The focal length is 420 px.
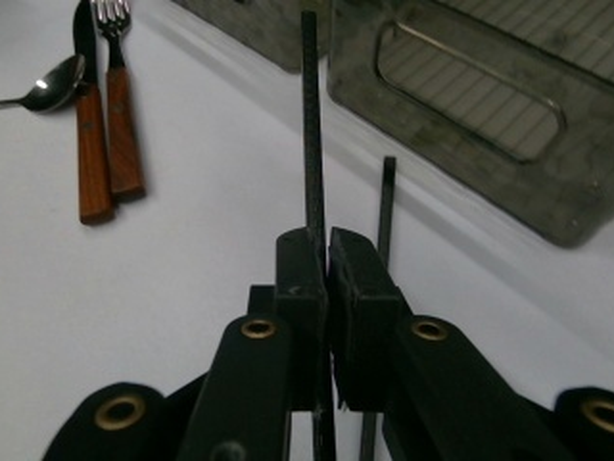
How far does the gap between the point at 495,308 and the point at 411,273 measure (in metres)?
0.04

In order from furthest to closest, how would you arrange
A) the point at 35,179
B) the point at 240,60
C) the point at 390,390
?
the point at 240,60 → the point at 35,179 → the point at 390,390

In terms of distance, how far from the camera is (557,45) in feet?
0.84

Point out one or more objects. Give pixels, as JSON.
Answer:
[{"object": "black chopstick", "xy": [309, 125]}]

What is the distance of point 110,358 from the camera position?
6.62 inches

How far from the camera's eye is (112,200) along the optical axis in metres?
0.20

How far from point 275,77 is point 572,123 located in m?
0.16

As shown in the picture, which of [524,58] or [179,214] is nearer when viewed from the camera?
[524,58]

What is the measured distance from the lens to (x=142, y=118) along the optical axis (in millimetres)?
238

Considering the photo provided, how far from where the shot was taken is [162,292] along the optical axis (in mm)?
183

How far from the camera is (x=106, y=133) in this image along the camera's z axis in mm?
228

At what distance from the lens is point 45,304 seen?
180 mm

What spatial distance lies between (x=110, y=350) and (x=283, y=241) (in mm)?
119

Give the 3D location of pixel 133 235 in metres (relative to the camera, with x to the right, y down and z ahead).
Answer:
(-0.085, 0.002, 0.198)

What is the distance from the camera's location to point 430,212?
0.20 m

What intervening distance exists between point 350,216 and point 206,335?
85 millimetres

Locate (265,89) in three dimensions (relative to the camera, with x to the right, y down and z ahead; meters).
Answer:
(-0.025, -0.084, 0.246)

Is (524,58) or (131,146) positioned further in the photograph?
(131,146)
